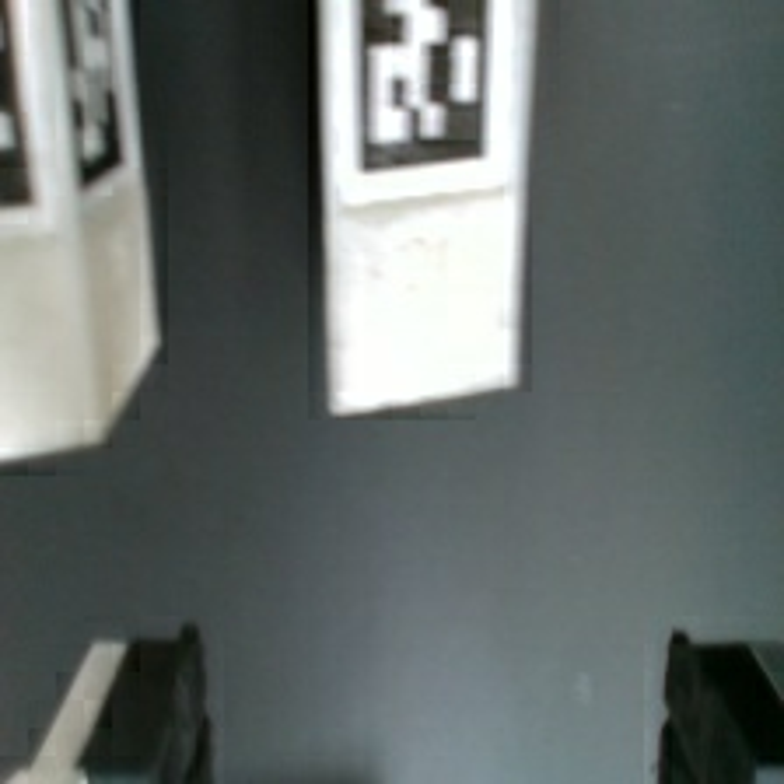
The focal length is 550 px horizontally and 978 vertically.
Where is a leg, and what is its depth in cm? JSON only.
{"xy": [428, 194], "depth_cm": 8.5}
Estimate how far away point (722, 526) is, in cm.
14.0
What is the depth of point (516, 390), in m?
0.126
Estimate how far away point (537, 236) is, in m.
0.120
